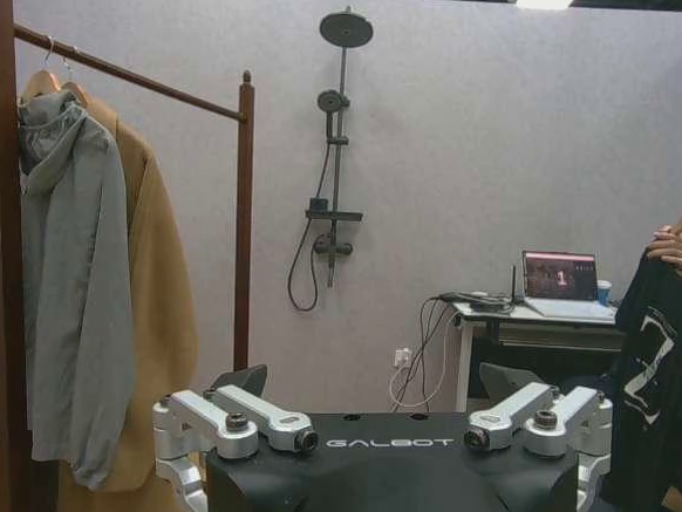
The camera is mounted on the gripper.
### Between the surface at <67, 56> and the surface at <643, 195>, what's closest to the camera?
The surface at <67, 56>

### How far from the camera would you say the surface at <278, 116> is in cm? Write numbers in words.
Two hundred thirty-four centimetres

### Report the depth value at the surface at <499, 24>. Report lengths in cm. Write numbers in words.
Two hundred twenty-six centimetres

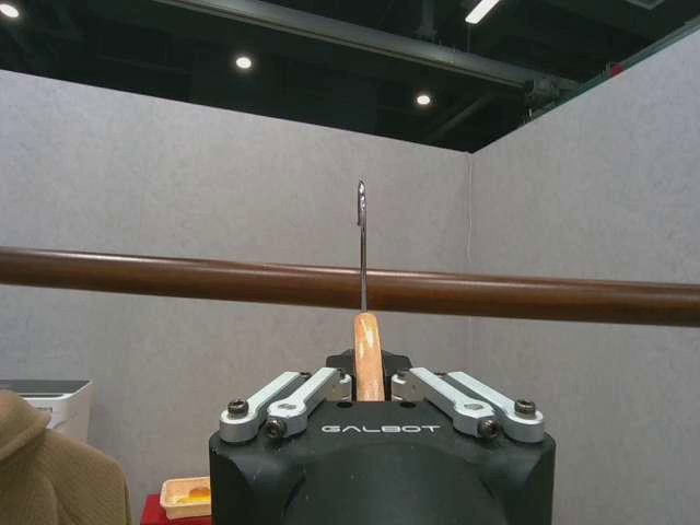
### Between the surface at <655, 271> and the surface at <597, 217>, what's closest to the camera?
The surface at <655, 271>

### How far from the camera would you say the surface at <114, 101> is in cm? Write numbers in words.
One hundred seventy-five centimetres

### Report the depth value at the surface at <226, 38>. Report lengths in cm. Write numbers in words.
Four hundred forty-three centimetres

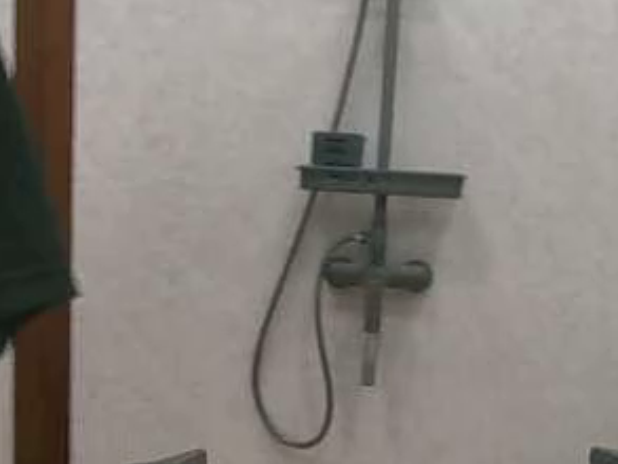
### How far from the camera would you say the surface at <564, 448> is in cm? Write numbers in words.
One hundred forty-nine centimetres

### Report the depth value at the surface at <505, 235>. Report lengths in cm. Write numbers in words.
One hundred forty-nine centimetres

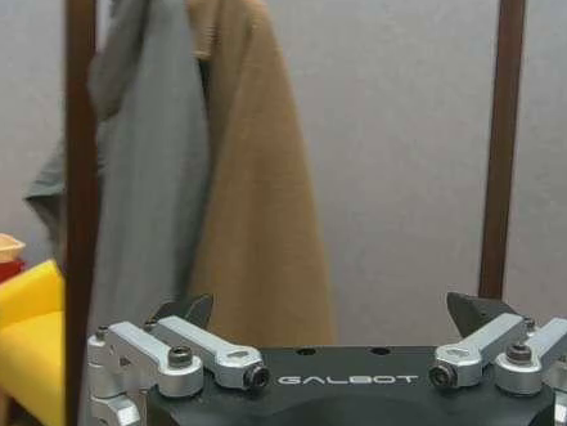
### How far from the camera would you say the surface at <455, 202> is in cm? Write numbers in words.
One hundred eighty-seven centimetres

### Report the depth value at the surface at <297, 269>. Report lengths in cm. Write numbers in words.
Forty-seven centimetres

